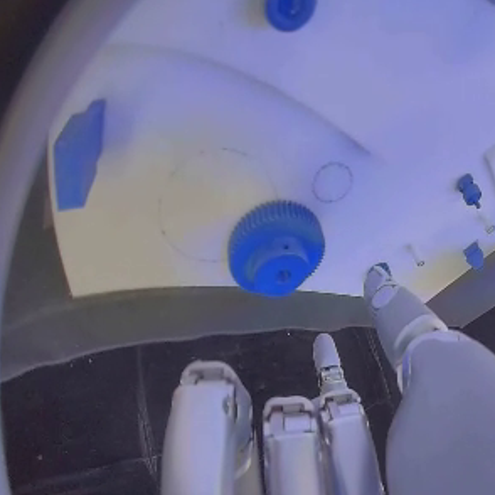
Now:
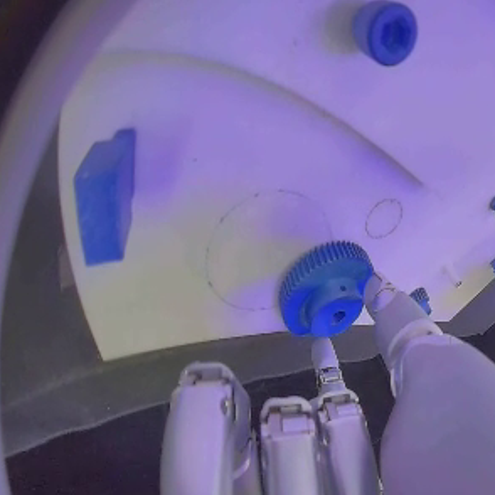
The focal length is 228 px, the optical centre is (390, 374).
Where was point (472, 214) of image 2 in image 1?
[435, 193]
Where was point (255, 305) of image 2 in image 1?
[205, 257]
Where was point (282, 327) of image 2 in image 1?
[231, 281]
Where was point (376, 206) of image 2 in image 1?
[322, 170]
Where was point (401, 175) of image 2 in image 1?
[348, 141]
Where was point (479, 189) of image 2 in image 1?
[440, 166]
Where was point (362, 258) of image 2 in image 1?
[309, 220]
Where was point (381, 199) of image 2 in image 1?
[327, 163]
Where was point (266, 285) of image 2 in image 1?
[216, 238]
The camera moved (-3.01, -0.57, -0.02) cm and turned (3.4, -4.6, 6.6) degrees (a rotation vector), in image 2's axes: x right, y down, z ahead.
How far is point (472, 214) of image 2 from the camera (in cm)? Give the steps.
Same point in image 1: (435, 193)
Lens distortion: too large to triangulate
Estimated depth ≈ 15.6 cm
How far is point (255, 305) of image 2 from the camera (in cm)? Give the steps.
Same point in image 1: (205, 257)
Lens distortion: too large to triangulate
Estimated depth ≈ 12.0 cm
